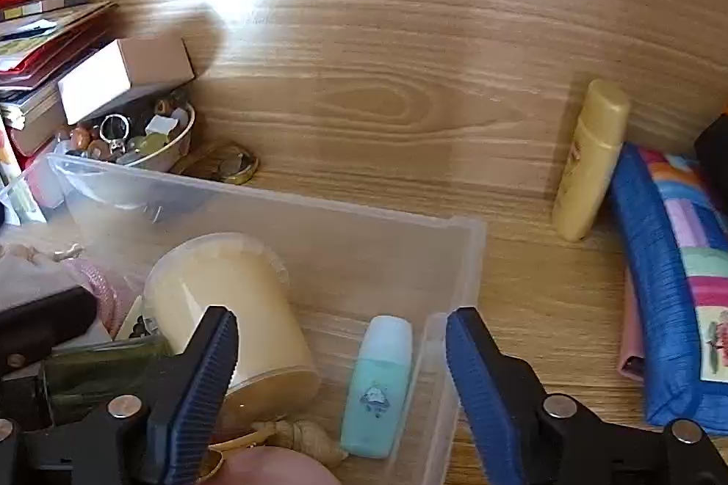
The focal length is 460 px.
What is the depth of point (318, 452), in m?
0.159
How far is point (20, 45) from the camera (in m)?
0.238
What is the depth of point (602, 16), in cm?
22.8
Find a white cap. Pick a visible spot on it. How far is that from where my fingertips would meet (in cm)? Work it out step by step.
Where the fingertips would meet: pixel (342, 331), depth ≈ 12.9 cm
White cap: pixel (388, 333), depth ≈ 21.0 cm
Forward = object depth − fingertip depth = 21.0 − 12.9 = 8.1 cm
Right of the fingertips ≈ 2.3 cm
Down from the fingertips ≈ 2.4 cm
Total distance = √(forward² + right² + down²) = √(8.1² + 2.3² + 2.4²) = 8.8 cm
